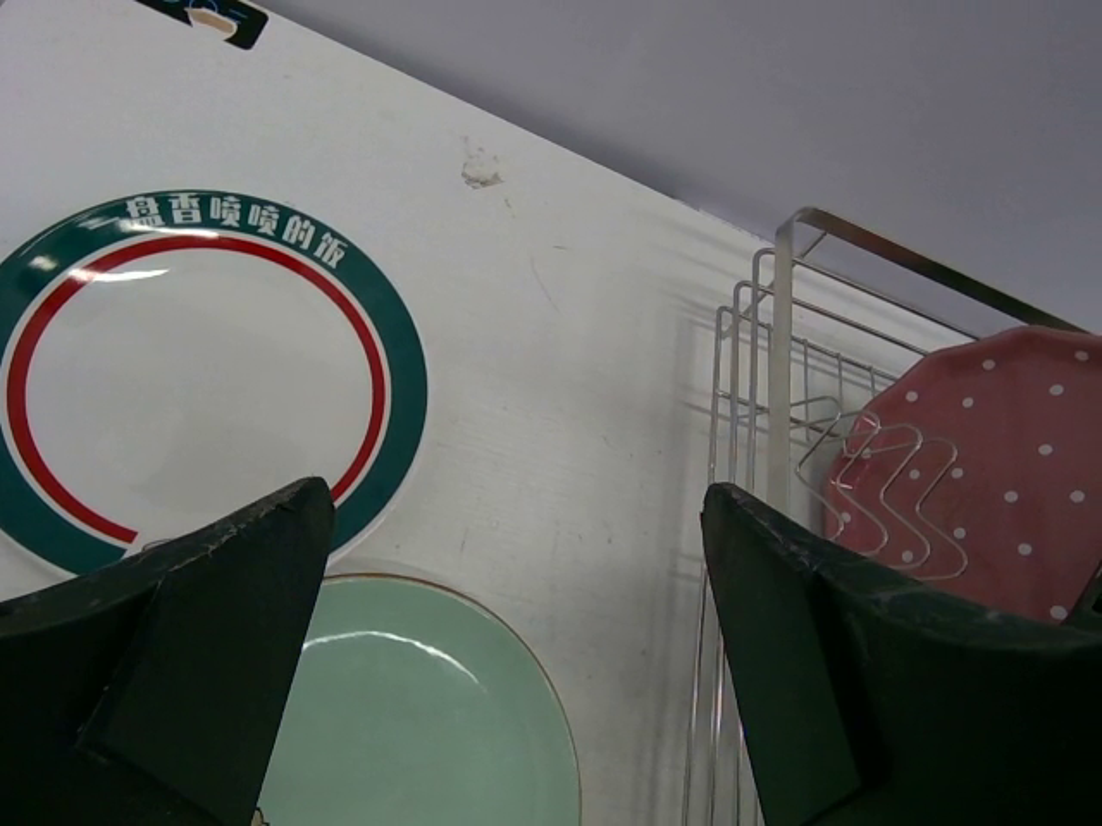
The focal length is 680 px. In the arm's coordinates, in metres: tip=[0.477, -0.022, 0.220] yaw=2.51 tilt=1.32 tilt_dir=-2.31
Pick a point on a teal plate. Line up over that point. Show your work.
Teal plate: at (426, 721)
Spot straight below the gripper: (370, 605)
Error right in the image ≈ 0.032 m
Error up in the image ≈ -0.049 m
Image right, in the arm's axes = (cos(yaw), sin(yaw)) = (cos(2.51), sin(2.51)) = (-0.807, 0.590)
Image up, in the arm's axes = (-sin(yaw), cos(yaw)) = (-0.590, -0.807)
Move = error right × image right + error up × image up = 0.032 × (-0.807, 0.590) + (-0.049) × (-0.590, -0.807) = (0.003, 0.058) m
Target = tip + move = (0.477, -0.022) + (0.003, 0.058) = (0.480, 0.036) m
Length of the move = √(0.003² + 0.058²) = 0.058 m
Already lined up (within 0.02 m)? 0.058 ≥ 0.02, so no
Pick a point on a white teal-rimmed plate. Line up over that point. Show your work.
White teal-rimmed plate: at (209, 348)
Spot straight below the gripper: (370, 605)
Error right in the image ≈ -0.088 m
Error up in the image ≈ 0.117 m
Image right, in the arm's axes = (cos(yaw), sin(yaw)) = (cos(2.51), sin(2.51)) = (-0.807, 0.590)
Image up, in the arm's axes = (-sin(yaw), cos(yaw)) = (-0.590, -0.807)
Move = error right × image right + error up × image up = -0.088 × (-0.807, 0.590) + 0.117 × (-0.590, -0.807) = (0.002, -0.146) m
Target = tip + move = (0.477, -0.022) + (0.002, -0.146) = (0.479, -0.168) m
Length of the move = √(0.002² + (-0.146)²) = 0.146 m
Already lined up (within 0.02 m)? 0.146 ≥ 0.02, so no
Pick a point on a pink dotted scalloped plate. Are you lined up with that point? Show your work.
Pink dotted scalloped plate: at (966, 480)
Spot straight below the gripper: (370, 605)
Error right in the image ≈ 0.312 m
Error up in the image ≈ 0.076 m
Image right, in the arm's axes = (cos(yaw), sin(yaw)) = (cos(2.51), sin(2.51)) = (-0.807, 0.590)
Image up, in the arm's axes = (-sin(yaw), cos(yaw)) = (-0.590, -0.807)
Move = error right × image right + error up × image up = 0.312 × (-0.807, 0.590) + 0.076 × (-0.590, -0.807) = (-0.297, 0.123) m
Target = tip + move = (0.477, -0.022) + (-0.297, 0.123) = (0.180, 0.101) m
Length of the move = √((-0.297)² + 0.123²) = 0.321 m
Lined up (within 0.02 m)? 0.321 ≥ 0.02, so no
